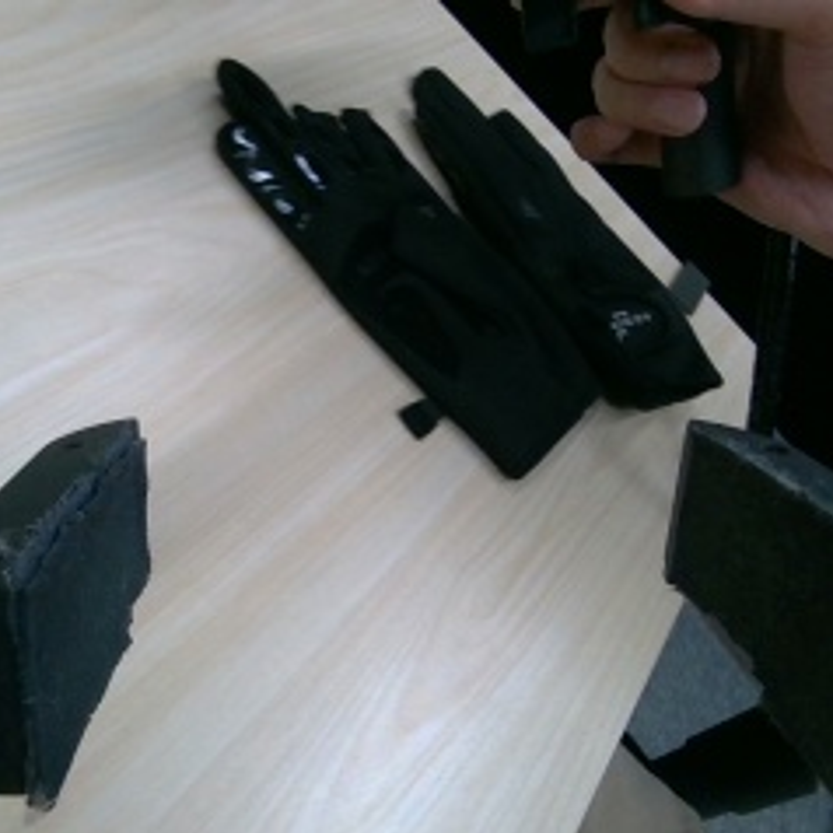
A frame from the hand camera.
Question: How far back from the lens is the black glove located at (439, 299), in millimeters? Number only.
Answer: 326

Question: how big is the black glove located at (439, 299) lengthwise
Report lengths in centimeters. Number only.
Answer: 21.3

